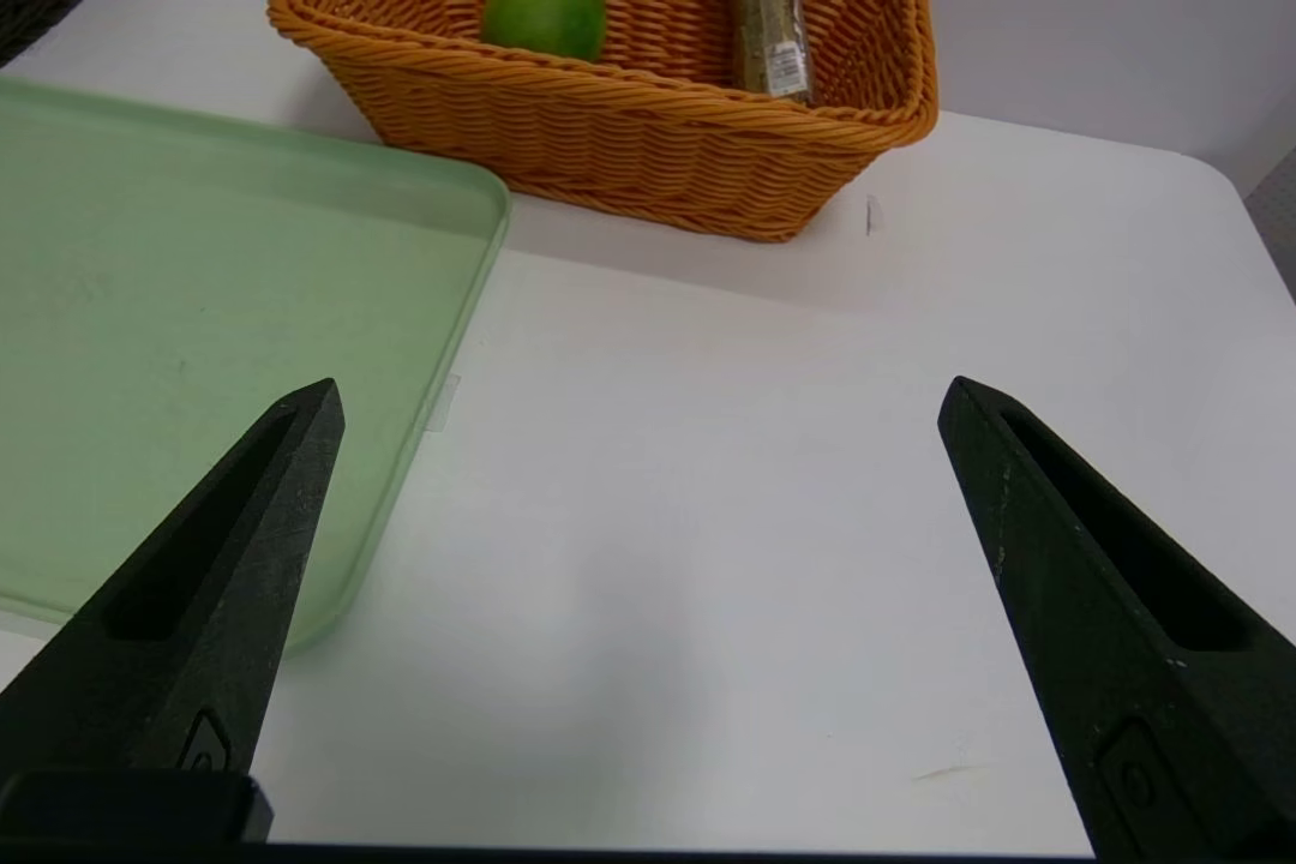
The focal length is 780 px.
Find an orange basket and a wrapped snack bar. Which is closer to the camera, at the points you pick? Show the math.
Orange basket: at (639, 145), depth ≈ 35.4 cm
Wrapped snack bar: at (771, 42), depth ≈ 39.6 cm
Depths: 35.4 < 39.6
Closer: orange basket
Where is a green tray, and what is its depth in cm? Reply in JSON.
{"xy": [36, 301], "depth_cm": 33.7}
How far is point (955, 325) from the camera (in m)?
0.378
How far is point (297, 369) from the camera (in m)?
0.325
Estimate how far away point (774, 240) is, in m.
0.401
